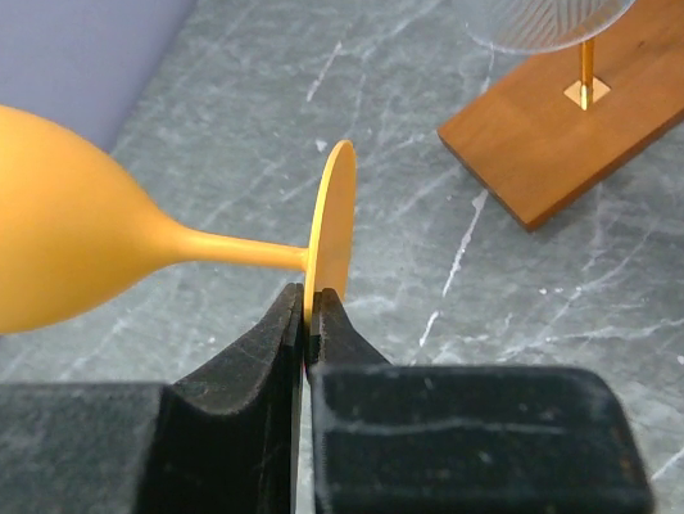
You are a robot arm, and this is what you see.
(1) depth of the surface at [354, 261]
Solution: Somewhere near 0.450 meters.
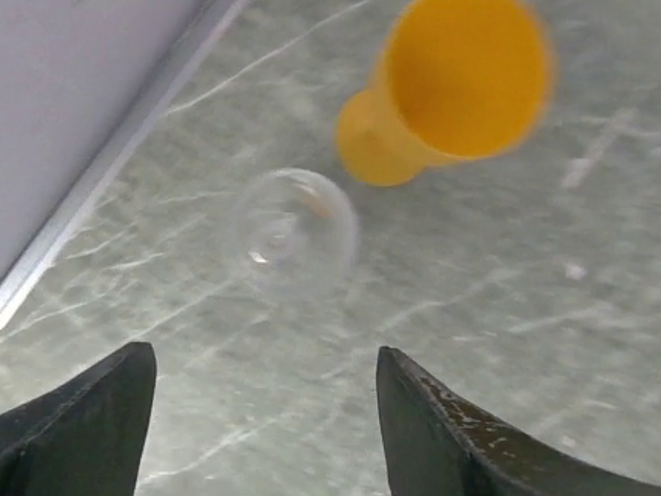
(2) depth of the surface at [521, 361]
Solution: Somewhere near 0.476 meters.
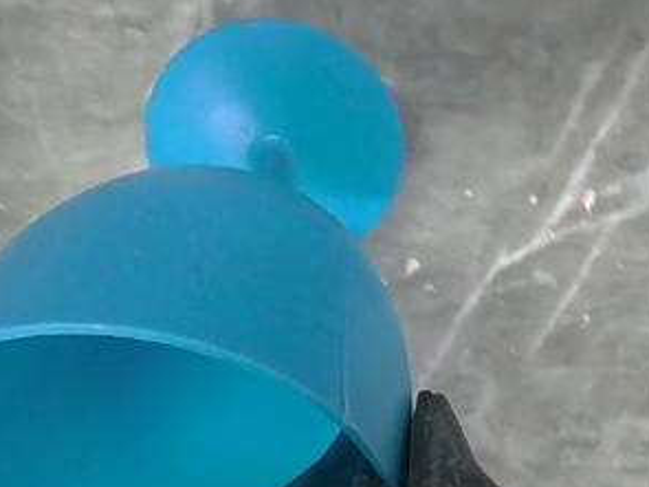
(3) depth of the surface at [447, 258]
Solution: Somewhere near 0.308 meters.
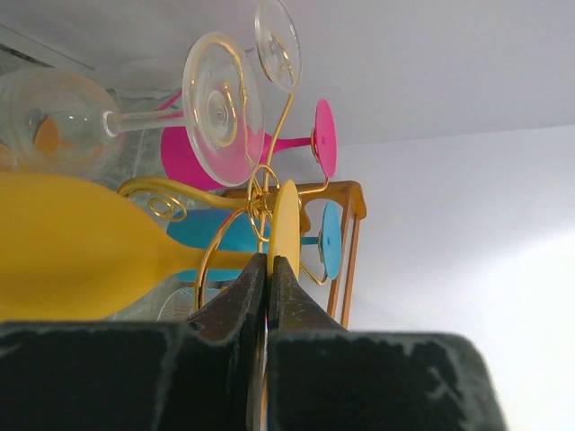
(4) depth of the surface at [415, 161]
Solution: Somewhere near 0.792 meters.
